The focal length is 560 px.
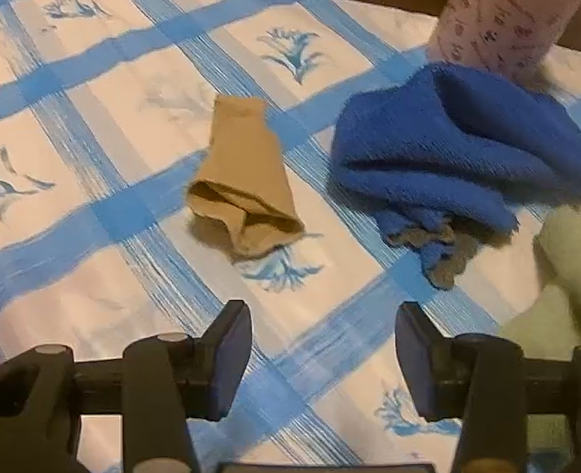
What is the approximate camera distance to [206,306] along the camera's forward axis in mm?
270

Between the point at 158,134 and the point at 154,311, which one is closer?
the point at 154,311

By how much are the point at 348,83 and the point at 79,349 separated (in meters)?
0.243

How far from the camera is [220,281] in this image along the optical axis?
0.278 m

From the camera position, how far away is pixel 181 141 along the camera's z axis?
0.319 metres

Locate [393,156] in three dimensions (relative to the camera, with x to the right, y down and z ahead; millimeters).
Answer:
(56, -43, 295)

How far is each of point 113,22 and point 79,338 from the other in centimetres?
23.0

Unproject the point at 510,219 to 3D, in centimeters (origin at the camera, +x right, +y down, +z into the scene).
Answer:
(13.0, -0.8, 31.3)

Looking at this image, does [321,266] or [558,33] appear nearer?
[321,266]

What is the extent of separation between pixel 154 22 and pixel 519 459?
1.239 feet

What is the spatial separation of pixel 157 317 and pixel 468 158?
18.8cm

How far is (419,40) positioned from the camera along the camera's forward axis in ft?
1.348

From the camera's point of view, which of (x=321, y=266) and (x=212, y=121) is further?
(x=212, y=121)

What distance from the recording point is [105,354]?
9.69 inches

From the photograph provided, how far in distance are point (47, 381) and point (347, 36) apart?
36.2cm

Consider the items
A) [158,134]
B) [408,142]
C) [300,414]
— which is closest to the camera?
[300,414]

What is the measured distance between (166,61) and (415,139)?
17.3 cm

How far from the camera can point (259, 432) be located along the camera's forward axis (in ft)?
0.793

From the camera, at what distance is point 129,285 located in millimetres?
267

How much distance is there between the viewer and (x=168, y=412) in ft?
0.265

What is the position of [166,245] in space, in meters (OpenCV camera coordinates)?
(-0.064, 0.005, 0.283)

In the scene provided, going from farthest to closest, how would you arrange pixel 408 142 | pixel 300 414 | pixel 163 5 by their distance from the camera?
pixel 163 5, pixel 408 142, pixel 300 414

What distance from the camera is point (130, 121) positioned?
0.320 meters
